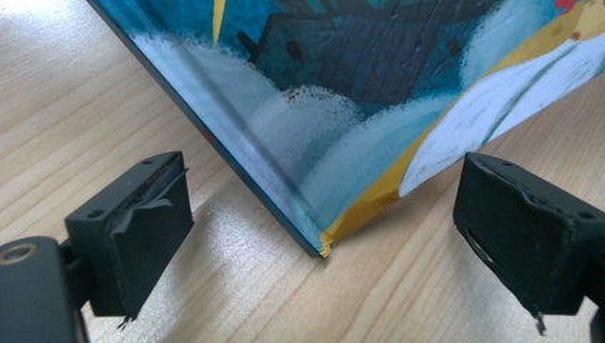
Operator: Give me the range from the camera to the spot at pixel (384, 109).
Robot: Maybe 0.100 meters.
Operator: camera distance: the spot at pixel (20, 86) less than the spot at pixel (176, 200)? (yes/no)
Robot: No.
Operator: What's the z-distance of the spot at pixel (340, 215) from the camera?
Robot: It's roughly 0.094 meters from the lens.
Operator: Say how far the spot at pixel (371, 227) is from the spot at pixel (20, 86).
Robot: I get 0.154 meters.
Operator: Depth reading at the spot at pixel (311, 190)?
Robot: I'd estimate 0.094 meters.
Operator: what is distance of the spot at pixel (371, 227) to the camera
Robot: Somewhere near 0.103 meters.
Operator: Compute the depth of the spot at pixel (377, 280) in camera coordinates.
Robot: I'd say 0.098 meters.
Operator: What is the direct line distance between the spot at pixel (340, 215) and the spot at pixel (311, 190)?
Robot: 0.011 meters or so.
